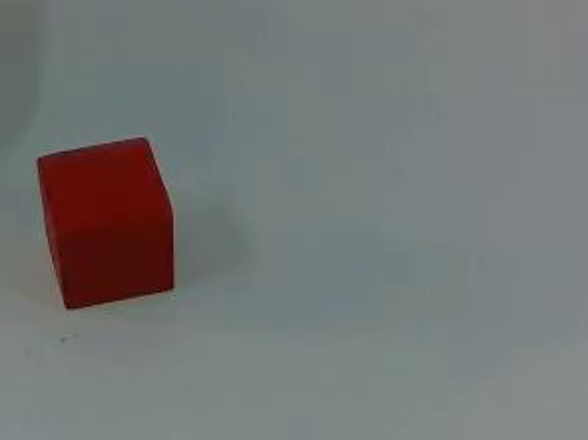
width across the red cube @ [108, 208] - 2.0 in
